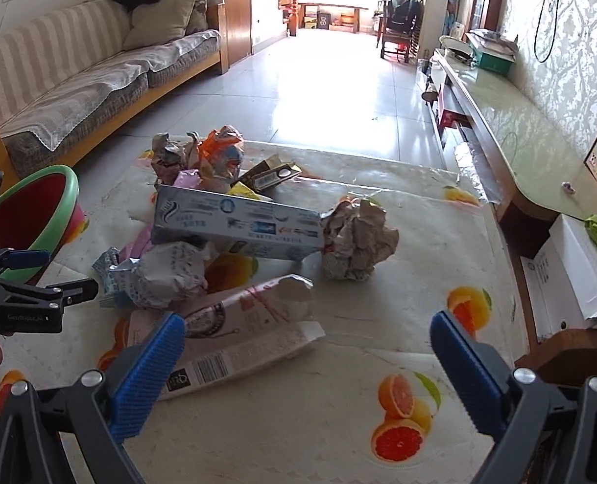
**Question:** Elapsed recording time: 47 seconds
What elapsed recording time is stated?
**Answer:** 47 seconds

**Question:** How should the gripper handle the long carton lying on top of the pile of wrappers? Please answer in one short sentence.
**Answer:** It should grasp the carton gently across its narrow sides and lift it straight up, so as not to crush it or drag the wrappers along.

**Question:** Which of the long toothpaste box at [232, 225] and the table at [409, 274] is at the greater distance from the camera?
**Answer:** The table

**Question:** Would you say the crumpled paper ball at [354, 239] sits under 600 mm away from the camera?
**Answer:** Yes

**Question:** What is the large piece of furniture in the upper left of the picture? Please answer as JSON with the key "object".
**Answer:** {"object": "sofa"}

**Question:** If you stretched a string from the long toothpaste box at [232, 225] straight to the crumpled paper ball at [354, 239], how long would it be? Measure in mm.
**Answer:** Around 103 mm

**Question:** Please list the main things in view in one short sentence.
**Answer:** The view shows crumpled wrappers, a long carton, a flattened package, a green-rimmed container, a striped sofa and parts of a robotic gripper.

